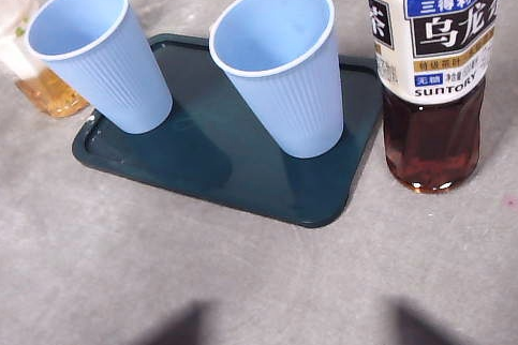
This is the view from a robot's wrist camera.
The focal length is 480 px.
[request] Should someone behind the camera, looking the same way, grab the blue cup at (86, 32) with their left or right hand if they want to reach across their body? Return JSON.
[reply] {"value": "right"}
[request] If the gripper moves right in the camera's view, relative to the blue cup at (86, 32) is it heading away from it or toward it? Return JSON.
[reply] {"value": "away from it"}
